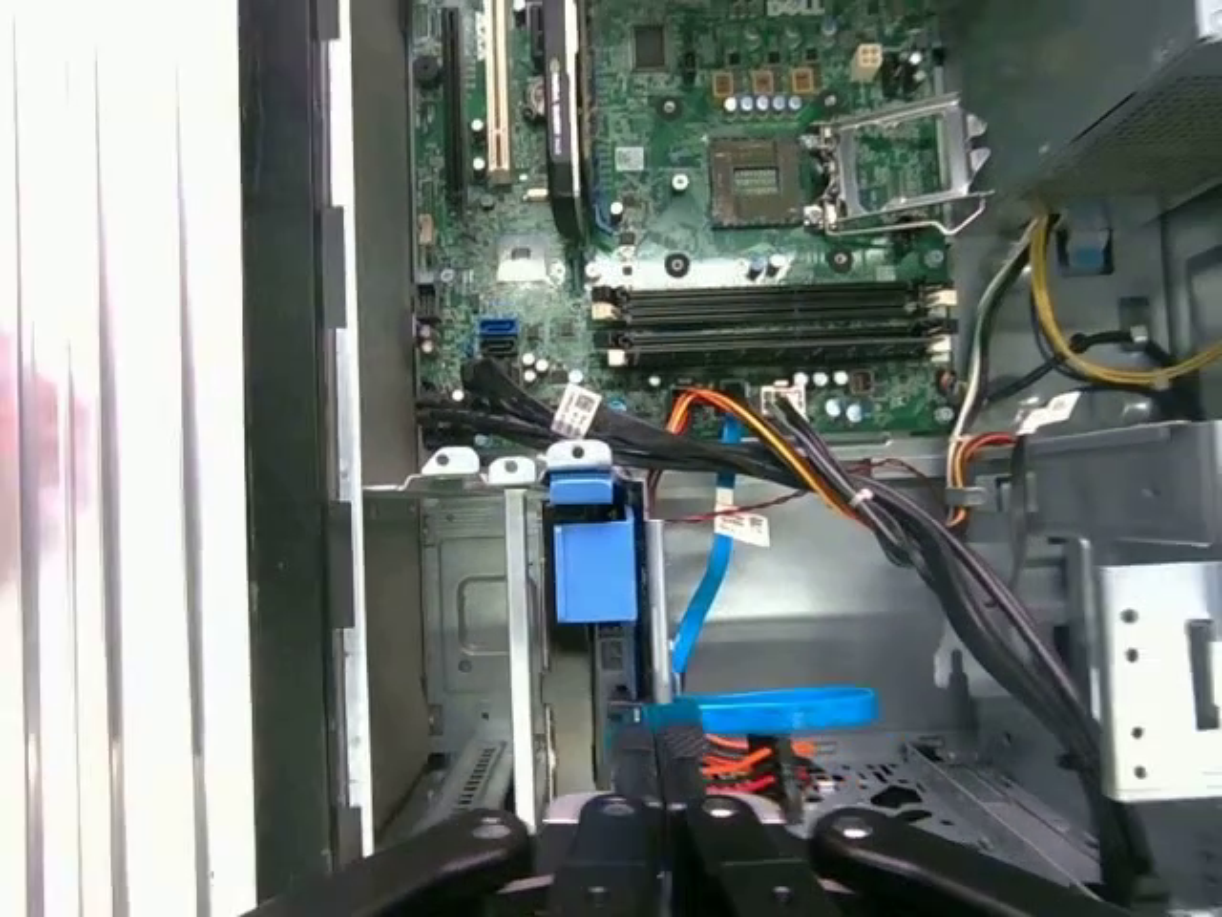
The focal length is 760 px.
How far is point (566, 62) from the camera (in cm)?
28.0
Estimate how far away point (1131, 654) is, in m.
0.196
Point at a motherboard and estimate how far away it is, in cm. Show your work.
Location: (634, 190)
Opposite edges: (417, 217), (925, 217)
Size in pixels = 925 − 417 = 508 px
True size ≈ 23.2 cm
Depth = focal length × true size ÷ size in pixels = 760 × 23.2 ÷ 508 = 34.7 cm
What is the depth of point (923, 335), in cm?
32.8
